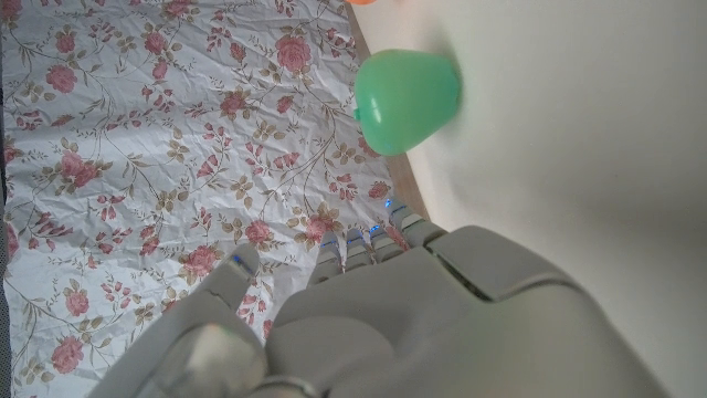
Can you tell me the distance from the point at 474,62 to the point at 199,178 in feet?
1.754

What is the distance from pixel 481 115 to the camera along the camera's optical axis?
0.523ft

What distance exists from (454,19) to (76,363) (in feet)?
2.464

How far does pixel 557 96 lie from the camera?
10.6 cm

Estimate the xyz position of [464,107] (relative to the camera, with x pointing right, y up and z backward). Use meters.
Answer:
(0.082, 0.063, -0.175)

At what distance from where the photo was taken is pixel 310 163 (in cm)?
51.5

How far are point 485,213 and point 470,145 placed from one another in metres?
0.047

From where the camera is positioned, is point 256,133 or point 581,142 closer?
point 581,142

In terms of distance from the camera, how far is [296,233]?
1.590 ft

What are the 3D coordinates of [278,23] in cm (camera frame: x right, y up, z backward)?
(-16.0, 38.5, -57.2)

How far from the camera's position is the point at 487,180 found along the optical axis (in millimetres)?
170

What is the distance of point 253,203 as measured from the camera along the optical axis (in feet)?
1.651

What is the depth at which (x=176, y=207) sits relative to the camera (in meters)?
0.505

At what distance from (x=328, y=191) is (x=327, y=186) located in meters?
0.011

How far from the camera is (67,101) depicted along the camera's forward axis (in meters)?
0.563

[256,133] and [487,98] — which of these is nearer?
[487,98]

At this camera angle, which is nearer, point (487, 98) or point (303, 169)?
point (487, 98)

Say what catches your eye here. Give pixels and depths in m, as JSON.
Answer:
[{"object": "green cup", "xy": [405, 98], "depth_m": 0.161}]
